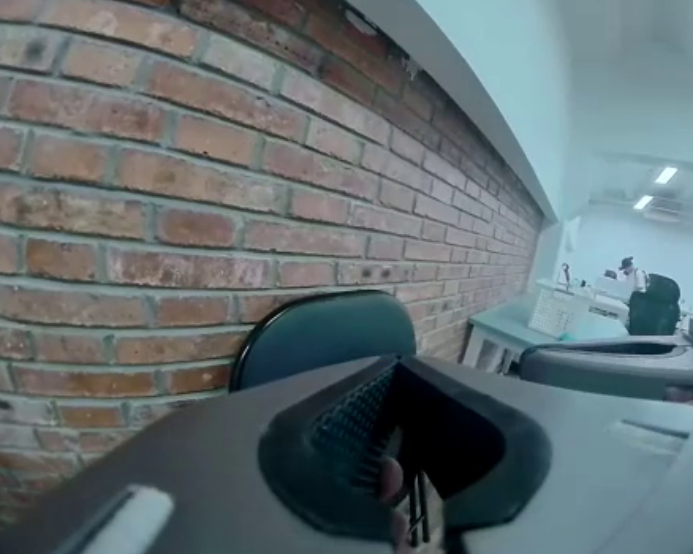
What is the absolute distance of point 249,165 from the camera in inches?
12.31

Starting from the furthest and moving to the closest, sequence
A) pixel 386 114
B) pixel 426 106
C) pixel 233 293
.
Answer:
pixel 426 106, pixel 386 114, pixel 233 293

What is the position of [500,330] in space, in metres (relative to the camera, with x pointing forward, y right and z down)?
(0.842, 0.612, 0.237)

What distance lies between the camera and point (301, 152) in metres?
0.348

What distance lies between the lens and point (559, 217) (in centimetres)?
137.8

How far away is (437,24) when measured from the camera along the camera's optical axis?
23.2cm

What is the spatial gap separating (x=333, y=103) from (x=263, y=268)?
295mm

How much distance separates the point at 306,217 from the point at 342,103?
0.690 feet

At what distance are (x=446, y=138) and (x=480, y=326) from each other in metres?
0.776

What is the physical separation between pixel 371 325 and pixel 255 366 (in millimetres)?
234

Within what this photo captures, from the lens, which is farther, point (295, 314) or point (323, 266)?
point (323, 266)

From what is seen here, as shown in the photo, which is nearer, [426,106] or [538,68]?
[426,106]

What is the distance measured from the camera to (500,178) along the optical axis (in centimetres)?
80.3

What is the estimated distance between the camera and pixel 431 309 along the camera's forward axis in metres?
0.722

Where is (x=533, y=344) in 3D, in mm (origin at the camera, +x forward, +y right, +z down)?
(723, 685, 282)

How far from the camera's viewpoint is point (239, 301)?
0.371 m

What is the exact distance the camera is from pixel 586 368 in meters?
0.073

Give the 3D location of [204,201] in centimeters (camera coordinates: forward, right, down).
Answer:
(29.7, -19.3, -9.4)

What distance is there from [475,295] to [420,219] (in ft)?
1.860

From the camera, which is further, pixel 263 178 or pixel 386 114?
pixel 386 114

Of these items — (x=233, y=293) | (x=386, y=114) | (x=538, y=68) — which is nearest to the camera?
(x=233, y=293)

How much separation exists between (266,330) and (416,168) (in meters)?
0.460

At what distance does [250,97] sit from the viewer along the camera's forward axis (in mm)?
275
